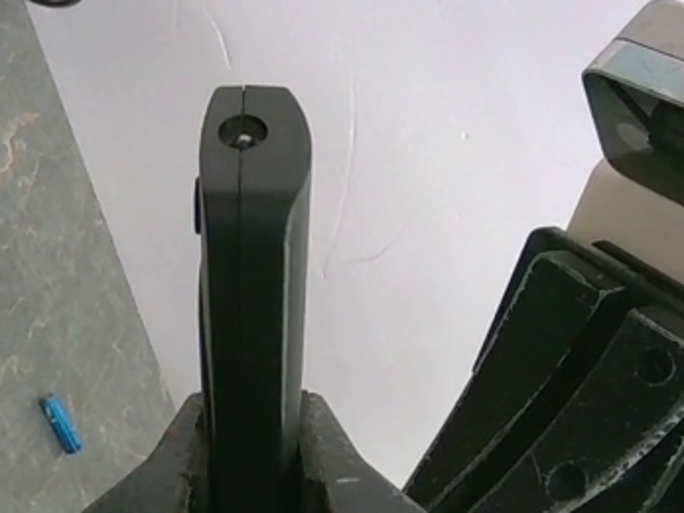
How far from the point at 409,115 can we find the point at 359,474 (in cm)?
72.7

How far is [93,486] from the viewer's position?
51.1cm

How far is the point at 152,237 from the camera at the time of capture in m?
0.793

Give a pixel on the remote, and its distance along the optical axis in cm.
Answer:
(255, 277), 9.0 cm

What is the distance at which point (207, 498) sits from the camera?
0.100m

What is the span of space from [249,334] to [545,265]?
12.1cm

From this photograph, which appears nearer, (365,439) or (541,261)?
(541,261)

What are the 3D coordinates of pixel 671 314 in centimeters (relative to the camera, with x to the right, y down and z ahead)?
(7.5, 1.4, 18.3)

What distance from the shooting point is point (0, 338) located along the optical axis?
453mm

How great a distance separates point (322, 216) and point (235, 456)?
709 millimetres

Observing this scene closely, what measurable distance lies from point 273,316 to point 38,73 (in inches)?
27.24

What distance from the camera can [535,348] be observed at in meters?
0.193

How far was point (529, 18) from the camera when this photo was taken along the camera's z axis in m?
0.800

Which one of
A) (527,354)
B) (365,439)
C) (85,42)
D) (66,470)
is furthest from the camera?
(365,439)

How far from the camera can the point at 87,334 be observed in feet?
1.975

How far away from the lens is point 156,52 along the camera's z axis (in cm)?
78.1

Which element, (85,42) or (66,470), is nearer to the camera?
(66,470)

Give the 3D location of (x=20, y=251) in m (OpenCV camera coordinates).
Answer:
(-0.227, -0.004, 0.528)
